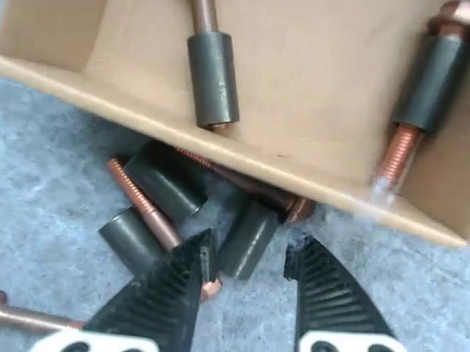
**Question:** Looking at this picture, how long is the loose sleeve? No need to be exact. Reply in plain English.
**Answer:** The maximum extent of the loose sleeve is roughly 3 centimeters.

**Question:** Wider than 3 centimeters? I mean the loose sleeve. Reply YES or NO.
**Answer:** NO

